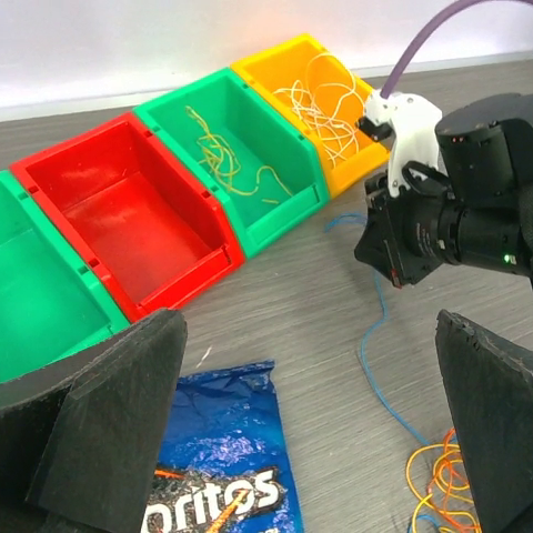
[request] Which way to the chip bag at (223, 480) from the tool tip, left or right?
[reply] left
[request] Along the gripper's pointing direction, how far is the fingertip plane from the chip bag in centimetres?
[reply] ~0.9 cm
